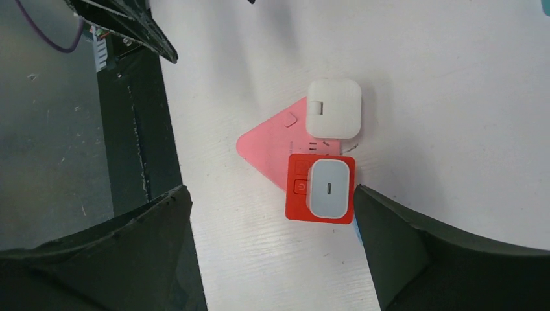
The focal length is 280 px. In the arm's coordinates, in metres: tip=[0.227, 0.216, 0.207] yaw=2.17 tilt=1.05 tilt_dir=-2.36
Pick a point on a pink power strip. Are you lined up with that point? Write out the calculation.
Pink power strip: pixel (279, 138)
Where the gripper would land if lowered vertically: (303, 193)
Offset right in the picture ≈ -0.041 m
Offset up in the picture ≈ 0.061 m
Picture right, in the arm's axes = (cos(yaw), sin(yaw)) = (cos(2.17), sin(2.17)) = (-0.564, 0.826)
Picture up, in the arm's axes = (-sin(yaw), cos(yaw)) = (-0.826, -0.564)
Move = offset right · picture right + offset up · picture up = -0.041 · (-0.564, 0.826) + 0.061 · (-0.826, -0.564) = (-0.027, -0.068) m
New position = tip + move = (0.227, 0.216) + (-0.027, -0.068) = (0.200, 0.148) m
Distance to move = √((-0.027)² + (-0.068)²) = 0.073 m
Lined up (within 0.02 m)? 0.073 ≥ 0.02, so no
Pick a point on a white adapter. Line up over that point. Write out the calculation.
White adapter: pixel (333, 119)
Where the gripper would land if lowered vertically: (303, 193)
Offset right in the picture ≈ 0.019 m
Offset up in the picture ≈ 0.077 m
Picture right, in the arm's axes = (cos(yaw), sin(yaw)) = (cos(2.17), sin(2.17)) = (-0.564, 0.826)
Picture up, in the arm's axes = (-sin(yaw), cos(yaw)) = (-0.826, -0.564)
Move = offset right · picture right + offset up · picture up = 0.019 · (-0.564, 0.826) + 0.077 · (-0.826, -0.564) = (-0.074, -0.028) m
New position = tip + move = (0.227, 0.216) + (-0.074, -0.028) = (0.153, 0.188) m
Distance to move = √((-0.074)² + (-0.028)²) = 0.079 m
Lined up already (within 0.02 m)? 0.079 ≥ 0.02, so no
